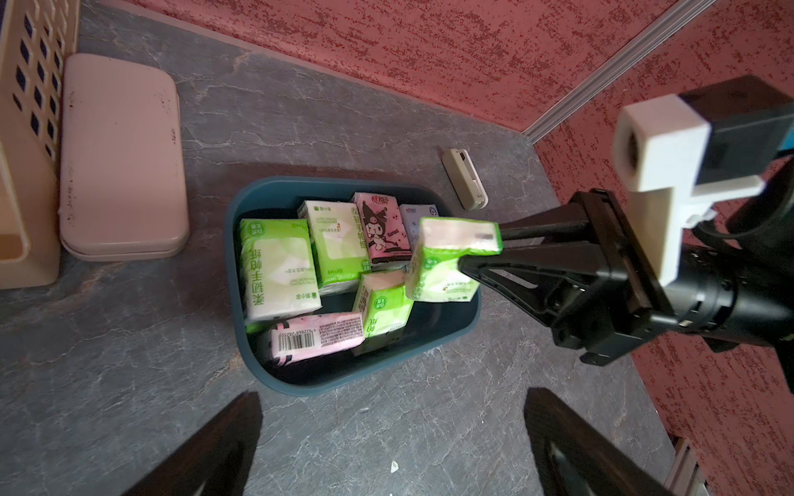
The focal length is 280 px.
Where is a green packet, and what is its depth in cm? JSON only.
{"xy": [450, 238], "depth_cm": 17.7}
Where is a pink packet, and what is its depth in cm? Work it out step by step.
Location: (379, 211)
Edges: (372, 193), (392, 262)
Size in the image = sqrt((392 - 372)^2 + (262 - 193)^2) = 72 px
Actual size ≈ 7.1 cm
Distance from the camera = focal length * actual size / size in the image = 280 * 7.1 / 72 = 27.6 cm
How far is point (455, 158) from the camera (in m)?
0.47
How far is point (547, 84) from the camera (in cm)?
64.1
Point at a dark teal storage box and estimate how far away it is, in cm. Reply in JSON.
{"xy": [271, 199], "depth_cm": 24.1}
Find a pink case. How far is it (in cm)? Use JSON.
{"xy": [122, 212], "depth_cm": 20.0}
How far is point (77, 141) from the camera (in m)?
0.20
